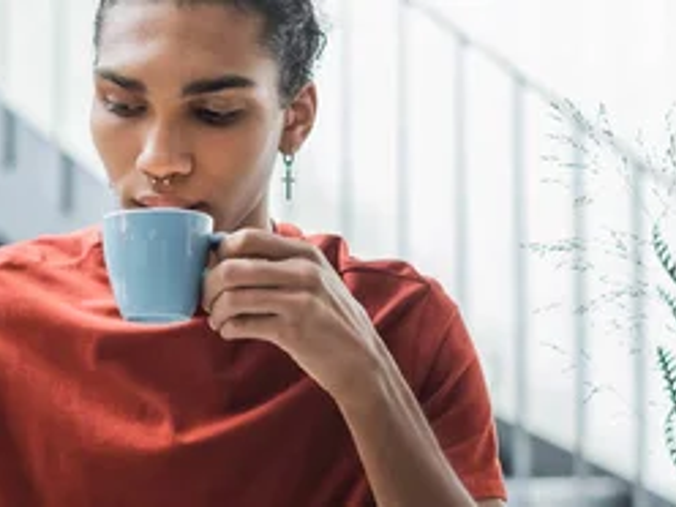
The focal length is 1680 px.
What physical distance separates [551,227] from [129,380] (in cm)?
198

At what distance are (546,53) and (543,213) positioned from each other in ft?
0.97

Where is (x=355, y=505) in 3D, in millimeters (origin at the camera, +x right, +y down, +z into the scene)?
(12, 170, 1143)

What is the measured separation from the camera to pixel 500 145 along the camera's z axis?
3.26 meters

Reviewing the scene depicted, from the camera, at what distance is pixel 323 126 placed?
328 centimetres

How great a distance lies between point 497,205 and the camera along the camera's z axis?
3.25 metres

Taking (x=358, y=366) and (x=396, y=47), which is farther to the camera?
(x=396, y=47)

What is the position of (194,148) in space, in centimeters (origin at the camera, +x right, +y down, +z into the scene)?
(-9, -7, 110)

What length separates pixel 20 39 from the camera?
3594 millimetres

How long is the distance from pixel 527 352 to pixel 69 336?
2.14 m

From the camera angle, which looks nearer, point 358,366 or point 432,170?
point 358,366

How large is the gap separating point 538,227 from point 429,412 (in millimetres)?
2007

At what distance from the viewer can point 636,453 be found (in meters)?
3.08

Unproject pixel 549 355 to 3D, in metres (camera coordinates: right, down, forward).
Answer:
(0.40, 0.19, 3.24)

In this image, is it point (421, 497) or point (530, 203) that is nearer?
point (421, 497)

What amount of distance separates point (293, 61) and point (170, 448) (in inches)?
11.3

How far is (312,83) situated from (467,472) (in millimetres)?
315

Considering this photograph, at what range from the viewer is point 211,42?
1.11m

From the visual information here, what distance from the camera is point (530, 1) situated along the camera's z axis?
9.97ft

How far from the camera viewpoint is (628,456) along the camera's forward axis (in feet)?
10.6

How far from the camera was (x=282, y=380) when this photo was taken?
1.16 meters
